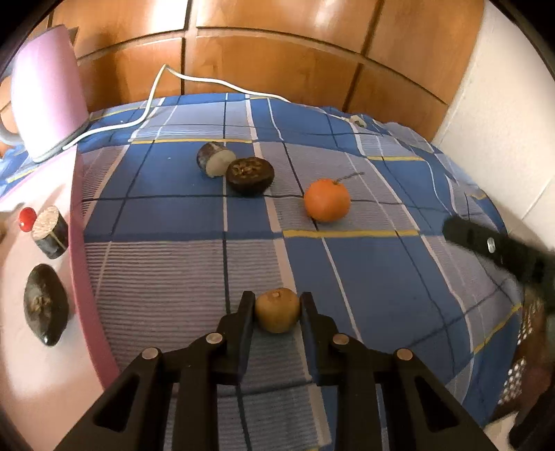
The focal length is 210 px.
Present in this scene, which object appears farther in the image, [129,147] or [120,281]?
[129,147]

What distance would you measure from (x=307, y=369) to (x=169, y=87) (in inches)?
20.45

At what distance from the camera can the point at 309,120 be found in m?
0.31

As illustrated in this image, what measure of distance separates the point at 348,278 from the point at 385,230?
83mm

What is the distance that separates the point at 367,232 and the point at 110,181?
0.26m

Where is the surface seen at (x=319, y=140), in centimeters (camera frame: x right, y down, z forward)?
(6.6, -15.4, 29.4)

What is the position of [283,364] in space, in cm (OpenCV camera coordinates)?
(0.5, 6.8, 10.5)

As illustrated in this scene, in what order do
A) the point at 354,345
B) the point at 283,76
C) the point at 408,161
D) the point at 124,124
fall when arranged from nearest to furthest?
the point at 354,345, the point at 124,124, the point at 408,161, the point at 283,76

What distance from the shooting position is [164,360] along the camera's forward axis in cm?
6.4

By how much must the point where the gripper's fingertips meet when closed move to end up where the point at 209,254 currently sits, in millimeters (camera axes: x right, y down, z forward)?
(-46, -26, 13)

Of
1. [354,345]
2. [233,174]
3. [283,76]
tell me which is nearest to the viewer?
[354,345]

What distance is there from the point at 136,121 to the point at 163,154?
131 mm

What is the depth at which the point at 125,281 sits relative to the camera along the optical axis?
0.11 m

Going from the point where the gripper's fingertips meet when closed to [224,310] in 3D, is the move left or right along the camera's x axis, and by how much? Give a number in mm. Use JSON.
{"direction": "left", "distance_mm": 30}

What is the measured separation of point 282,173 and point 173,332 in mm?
183

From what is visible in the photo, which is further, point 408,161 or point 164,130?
point 408,161

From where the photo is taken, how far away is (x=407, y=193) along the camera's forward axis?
26.1 centimetres

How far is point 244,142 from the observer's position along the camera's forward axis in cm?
25.0

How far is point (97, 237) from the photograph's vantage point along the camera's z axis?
12.7 centimetres

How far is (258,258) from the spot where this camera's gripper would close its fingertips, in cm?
3.2

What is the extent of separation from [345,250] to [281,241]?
2.12 inches

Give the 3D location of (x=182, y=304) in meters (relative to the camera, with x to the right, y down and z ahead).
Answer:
(-0.056, 0.038, 0.116)

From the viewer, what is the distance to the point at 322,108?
0.42m

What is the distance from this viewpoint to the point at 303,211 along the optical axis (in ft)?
0.62

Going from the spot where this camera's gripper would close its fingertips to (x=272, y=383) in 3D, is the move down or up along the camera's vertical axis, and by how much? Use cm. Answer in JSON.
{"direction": "down", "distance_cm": 4.2}

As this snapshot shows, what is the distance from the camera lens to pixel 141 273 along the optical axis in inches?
4.78

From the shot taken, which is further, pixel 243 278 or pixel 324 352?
pixel 243 278
